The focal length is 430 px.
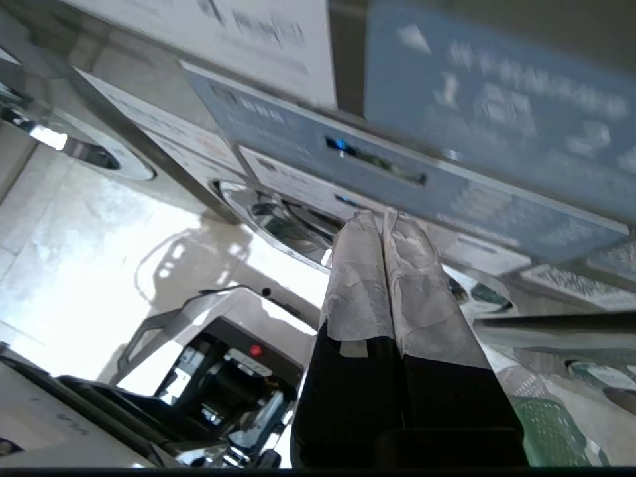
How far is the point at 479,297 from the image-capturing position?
2.204ft

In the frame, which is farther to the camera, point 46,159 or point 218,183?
point 46,159

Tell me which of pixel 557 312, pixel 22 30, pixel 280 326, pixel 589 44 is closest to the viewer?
pixel 589 44

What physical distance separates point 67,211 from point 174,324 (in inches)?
25.52

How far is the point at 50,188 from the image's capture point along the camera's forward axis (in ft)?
4.903

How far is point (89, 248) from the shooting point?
1.447 meters

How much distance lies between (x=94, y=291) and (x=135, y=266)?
156 millimetres

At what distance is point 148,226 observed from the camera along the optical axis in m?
1.429

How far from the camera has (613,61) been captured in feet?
0.394

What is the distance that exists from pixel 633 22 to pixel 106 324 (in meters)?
1.543

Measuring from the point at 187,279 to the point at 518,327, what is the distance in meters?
0.978

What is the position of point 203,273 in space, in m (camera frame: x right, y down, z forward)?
(-0.359, 0.109, 1.390)

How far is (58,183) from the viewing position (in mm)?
1492

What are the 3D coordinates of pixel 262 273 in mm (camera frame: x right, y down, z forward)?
(-170, 108, 1367)

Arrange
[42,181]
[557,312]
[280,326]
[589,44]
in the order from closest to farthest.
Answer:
[589,44]
[557,312]
[280,326]
[42,181]

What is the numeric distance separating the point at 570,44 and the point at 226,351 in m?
1.101

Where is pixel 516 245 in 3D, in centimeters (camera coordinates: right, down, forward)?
(15.3, 0.5, 32.4)

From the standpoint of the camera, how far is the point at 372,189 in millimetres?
336

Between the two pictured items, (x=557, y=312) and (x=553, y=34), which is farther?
(x=557, y=312)

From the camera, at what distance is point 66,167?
149.5cm

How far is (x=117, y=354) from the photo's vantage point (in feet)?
4.588

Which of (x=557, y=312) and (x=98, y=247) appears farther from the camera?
(x=98, y=247)

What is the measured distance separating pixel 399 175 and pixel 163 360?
3.359 feet
